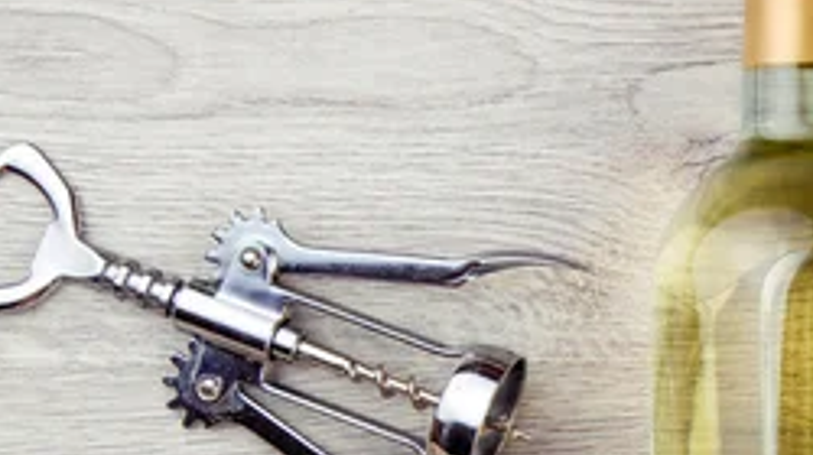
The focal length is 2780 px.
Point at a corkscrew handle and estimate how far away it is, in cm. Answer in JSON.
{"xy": [50, 251], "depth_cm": 75.6}
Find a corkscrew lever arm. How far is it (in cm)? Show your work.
Position in the image: (365, 268)
Opposite edges: (209, 258), (583, 271)
Size in the image = √((583 − 209)² + (271 − 258)²) = 374 px
Real size ≈ 10.1 cm
Depth = focal length × real size / size in the image = 2780 × 10.1 / 374 = 75.1 cm
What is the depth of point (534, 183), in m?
0.765
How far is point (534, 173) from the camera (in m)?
0.765
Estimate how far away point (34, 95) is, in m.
0.762
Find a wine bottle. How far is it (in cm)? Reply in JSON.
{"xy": [795, 297], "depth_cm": 70.8}
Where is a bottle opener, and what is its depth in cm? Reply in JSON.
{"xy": [274, 339], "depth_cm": 74.1}
